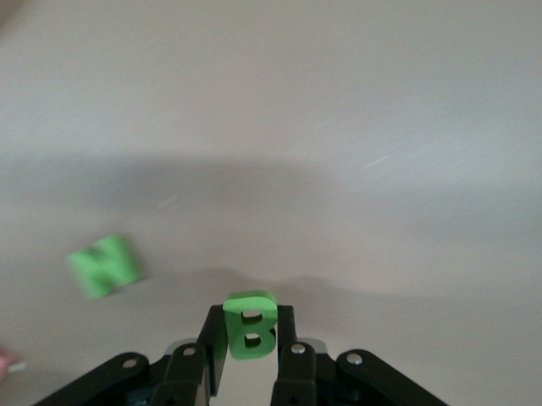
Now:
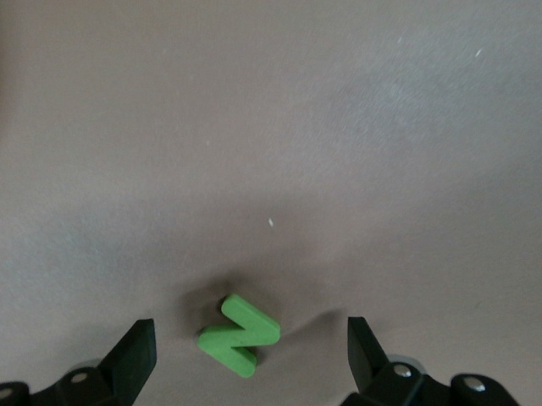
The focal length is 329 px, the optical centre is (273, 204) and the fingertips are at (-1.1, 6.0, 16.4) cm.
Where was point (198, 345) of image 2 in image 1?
[65, 259]
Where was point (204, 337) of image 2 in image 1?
[73, 255]
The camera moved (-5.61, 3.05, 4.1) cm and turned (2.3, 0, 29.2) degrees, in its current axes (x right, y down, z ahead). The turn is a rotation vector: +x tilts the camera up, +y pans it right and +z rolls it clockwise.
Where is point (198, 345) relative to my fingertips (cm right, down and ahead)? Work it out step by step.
In image 1: (65, 259)
Lens distortion: small
Corrected for the turn = (65, 259) rotated by (-2.3, 0, -29.2) degrees = (119, 368)
Disparity in x = 119 - 198 = -79 px
Pixels from centre = 119 - 273 = -154 px
Depth = (focal length * move right - pixels from centre * move ahead) / disparity = (329 * (-5.61) - (-154) * 4.1) / (-79) = (-1845.69 - (-631.4)) / (-79) = -1214.29 / (-79) = 15.4 cm
Right of the camera = (x - centre x) * depth / focal length = (198 - 273) * 15.4 / 329 = -3.5 cm
Down from the camera = (y - centre y) * depth / focal length = (345 - 204) * 15.4 / 329 = 6.6 cm
From the fingertips = (right, down, depth) - fingertips = (-3.5, 6.6, 15.4) - (-1.1, 6.0, 16.4) = (-2.4, 0.6, -1.0) cm
Would closing now pinch that exact spot? maybe
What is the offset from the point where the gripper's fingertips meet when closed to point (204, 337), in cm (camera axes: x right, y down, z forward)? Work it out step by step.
In image 1: (73, 255)
Lens distortion: small
Corrected for the turn = (73, 255) rotated by (-2.3, 0, -29.2) degrees = (125, 361)
Disparity in x = 125 - 204 = -79 px
Pixels from centre = 125 - 273 = -148 px
Depth = (focal length * move right - pixels from centre * move ahead) / disparity = (329 * (-5.61) - (-148) * 4.1) / (-79) = (-1845.69 - (-606.8)) / (-79) = -1238.89 / (-79) = 15.7 cm
Right of the camera = (x - centre x) * depth / focal length = (204 - 273) * 15.7 / 329 = -3.3 cm
Down from the camera = (y - centre y) * depth / focal length = (337 - 204) * 15.7 / 329 = 6.3 cm
From the fingertips = (right, down, depth) - fingertips = (-3.3, 6.3, 15.7) - (-1.1, 6.0, 16.4) = (-2.2, 0.3, -0.7) cm
Would closing now pinch that exact spot? maybe
